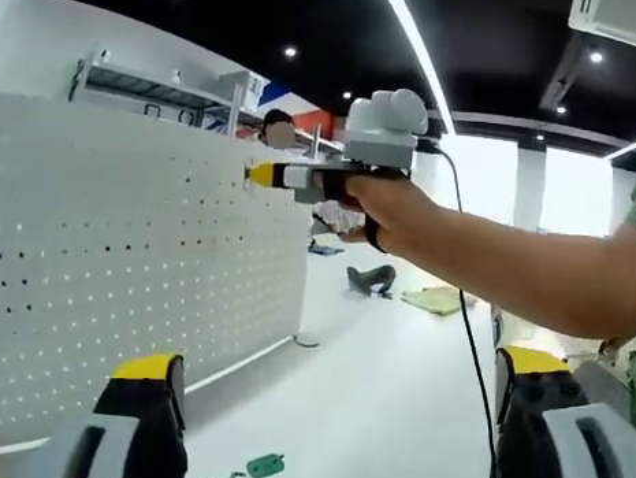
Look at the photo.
**Give me the depth of the surface at 530,306. Roughly is fine. Answer in a sentence.**
It's roughly 0.2 m from the lens.

**Give me the depth of the surface at 577,137. Roughly is fine. Answer in a sentence.**
It's roughly 3.7 m from the lens.

**Give me the depth of the surface at 416,326. Roughly is fine. Answer in a sentence.**
It's roughly 0.7 m from the lens.

**Give me the depth of the surface at 174,73. Roughly is fine. Answer in a sentence.**
It's roughly 1.9 m from the lens.

**Give me the depth of the surface at 547,67. Roughly is fine. Answer in a sentence.**
It's roughly 2.2 m from the lens.

**Give me the depth of the surface at 534,160. Roughly is fine. Answer in a sentence.**
It's roughly 4.5 m from the lens.

**Taking 0.4 m as the threshold, is the surface at 121,181 beyond it from the camera? Write 1 for yes and 0 for no.**
0

